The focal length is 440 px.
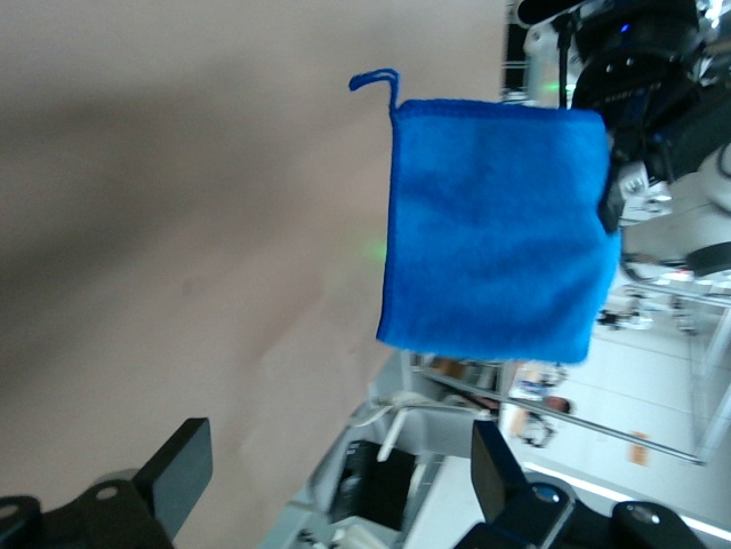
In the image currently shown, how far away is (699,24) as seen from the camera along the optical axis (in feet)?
0.981

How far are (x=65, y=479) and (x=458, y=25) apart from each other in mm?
1152

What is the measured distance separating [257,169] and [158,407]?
317 millimetres

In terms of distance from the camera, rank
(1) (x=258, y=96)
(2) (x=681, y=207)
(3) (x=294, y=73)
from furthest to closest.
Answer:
(3) (x=294, y=73) > (1) (x=258, y=96) > (2) (x=681, y=207)

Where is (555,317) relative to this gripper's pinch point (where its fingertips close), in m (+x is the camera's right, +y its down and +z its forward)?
(0.128, -0.038, 0.113)

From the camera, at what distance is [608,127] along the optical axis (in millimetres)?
288

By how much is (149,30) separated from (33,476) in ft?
1.418

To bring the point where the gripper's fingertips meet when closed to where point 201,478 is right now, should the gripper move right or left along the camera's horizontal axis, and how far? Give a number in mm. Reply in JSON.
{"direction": "left", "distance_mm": 43}

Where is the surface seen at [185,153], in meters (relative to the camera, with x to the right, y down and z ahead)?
(-0.201, -0.137, 0.482)

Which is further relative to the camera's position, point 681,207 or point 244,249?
point 244,249

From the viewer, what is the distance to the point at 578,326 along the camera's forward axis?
0.278m

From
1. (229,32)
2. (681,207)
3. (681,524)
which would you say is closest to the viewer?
(681,524)

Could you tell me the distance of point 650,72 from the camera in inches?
11.60

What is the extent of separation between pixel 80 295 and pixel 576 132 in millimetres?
434

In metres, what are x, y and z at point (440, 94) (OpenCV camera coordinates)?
(0.170, -0.441, 1.051)

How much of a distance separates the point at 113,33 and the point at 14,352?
0.959ft

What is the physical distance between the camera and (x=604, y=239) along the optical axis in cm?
26.9

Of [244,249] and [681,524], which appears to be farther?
[244,249]

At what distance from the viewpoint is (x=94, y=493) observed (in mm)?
104

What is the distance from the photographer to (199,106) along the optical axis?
485 millimetres

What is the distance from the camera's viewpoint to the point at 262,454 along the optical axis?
27.97 inches

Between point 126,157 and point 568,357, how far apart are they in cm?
42.4

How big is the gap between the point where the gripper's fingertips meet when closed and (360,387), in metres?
0.831

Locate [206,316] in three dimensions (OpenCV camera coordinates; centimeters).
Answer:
(-20.4, 4.6, 55.3)

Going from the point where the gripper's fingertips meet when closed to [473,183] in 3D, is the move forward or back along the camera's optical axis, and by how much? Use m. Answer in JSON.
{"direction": "forward", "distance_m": 0.106}

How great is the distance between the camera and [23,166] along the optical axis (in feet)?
1.160

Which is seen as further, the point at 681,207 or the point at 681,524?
the point at 681,207
